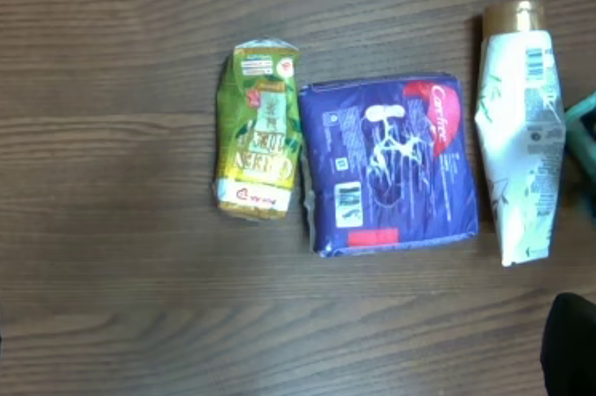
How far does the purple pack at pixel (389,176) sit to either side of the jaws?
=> Right 3.7 inches.
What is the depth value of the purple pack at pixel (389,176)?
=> 14.9 inches.
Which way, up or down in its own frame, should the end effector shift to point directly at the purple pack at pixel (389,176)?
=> Down.
